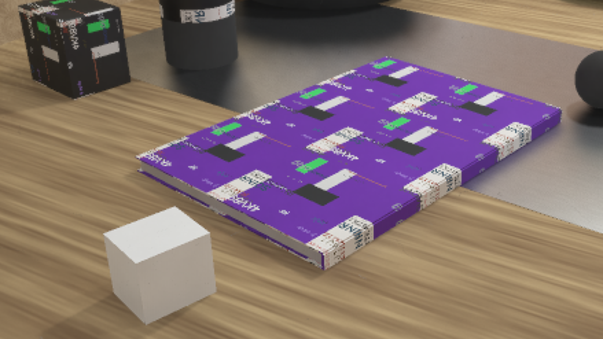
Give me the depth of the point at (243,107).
59.8 cm

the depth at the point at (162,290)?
38.1 cm

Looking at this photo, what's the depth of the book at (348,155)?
50.0 cm

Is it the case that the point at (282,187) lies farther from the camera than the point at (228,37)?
nope

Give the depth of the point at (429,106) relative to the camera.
56.1 cm

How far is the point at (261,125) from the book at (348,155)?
7.4 cm

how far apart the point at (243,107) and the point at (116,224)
16.7 cm

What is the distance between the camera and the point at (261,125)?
54.5 cm

